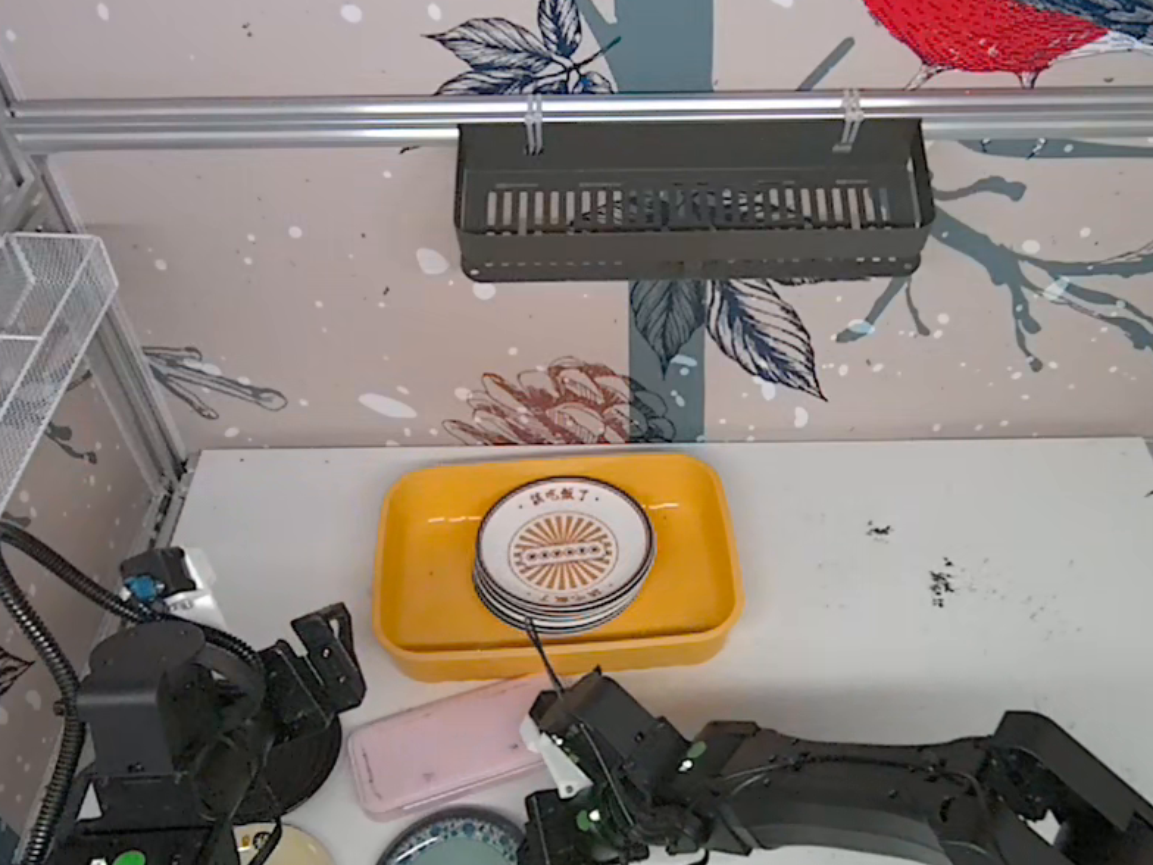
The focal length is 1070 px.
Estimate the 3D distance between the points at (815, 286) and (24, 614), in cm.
82.8
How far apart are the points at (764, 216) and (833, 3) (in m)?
0.212
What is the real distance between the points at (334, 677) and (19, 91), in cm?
64.0
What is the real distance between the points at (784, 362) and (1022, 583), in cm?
34.8
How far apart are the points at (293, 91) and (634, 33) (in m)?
0.303
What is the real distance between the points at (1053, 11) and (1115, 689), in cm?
61.4
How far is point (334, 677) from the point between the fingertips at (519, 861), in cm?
29.5
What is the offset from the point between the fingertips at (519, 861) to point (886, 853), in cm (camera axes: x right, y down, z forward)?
23.2, -9.5, -30.8
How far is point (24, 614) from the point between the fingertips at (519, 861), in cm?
48.8
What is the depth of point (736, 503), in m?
1.179
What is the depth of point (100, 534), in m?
1.166
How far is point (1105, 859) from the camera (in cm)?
53.9
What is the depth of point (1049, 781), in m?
0.541
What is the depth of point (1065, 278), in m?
1.105
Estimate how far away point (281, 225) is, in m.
1.055
